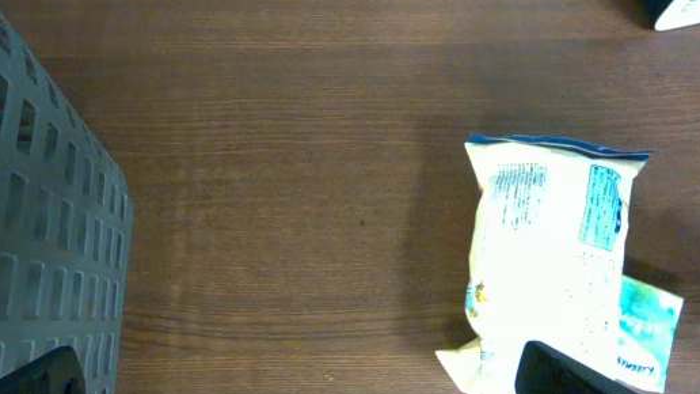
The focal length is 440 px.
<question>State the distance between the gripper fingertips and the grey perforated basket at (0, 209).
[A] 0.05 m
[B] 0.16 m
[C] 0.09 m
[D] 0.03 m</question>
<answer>[B] 0.16 m</answer>
